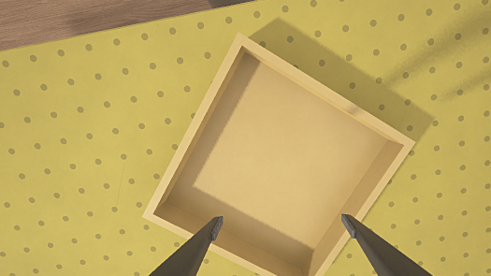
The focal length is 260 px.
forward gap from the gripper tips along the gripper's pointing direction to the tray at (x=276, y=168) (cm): 12
